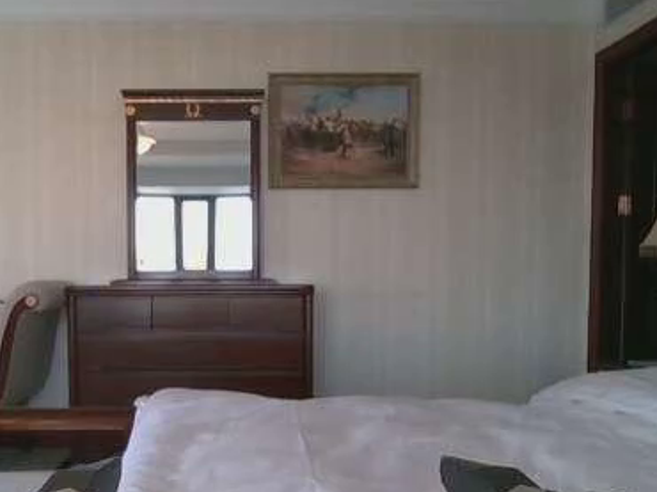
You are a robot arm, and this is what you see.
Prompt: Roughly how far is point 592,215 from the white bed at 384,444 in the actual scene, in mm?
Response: About 3039 millimetres.

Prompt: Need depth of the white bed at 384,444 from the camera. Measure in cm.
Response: Roughly 124.2 centimetres.

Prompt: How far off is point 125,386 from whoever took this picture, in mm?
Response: Point 125,386 sits about 3152 millimetres away.

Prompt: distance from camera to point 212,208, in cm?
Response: 368.0 centimetres or so.

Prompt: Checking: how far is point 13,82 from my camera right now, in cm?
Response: It's about 359.4 centimetres away.

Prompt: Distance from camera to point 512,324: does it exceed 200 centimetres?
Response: Yes.

